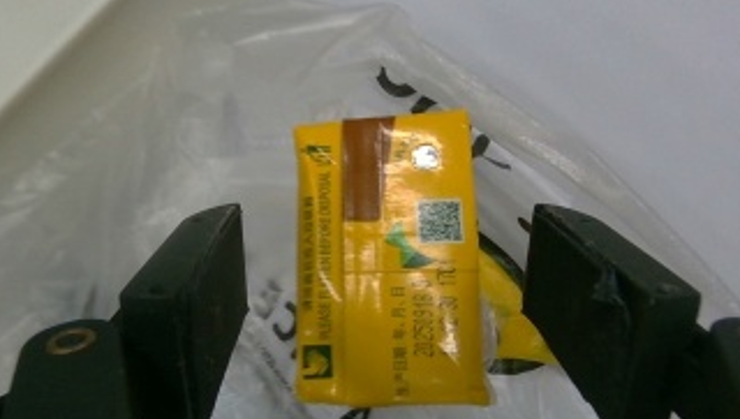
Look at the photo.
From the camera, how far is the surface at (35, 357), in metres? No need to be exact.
The depth is 0.06 metres.

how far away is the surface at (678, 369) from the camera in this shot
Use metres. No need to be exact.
Roughly 0.07 metres from the viewpoint.

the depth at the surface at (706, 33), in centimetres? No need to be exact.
Looks like 23 centimetres.

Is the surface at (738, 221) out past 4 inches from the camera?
Yes

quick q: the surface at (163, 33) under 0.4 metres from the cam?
Yes

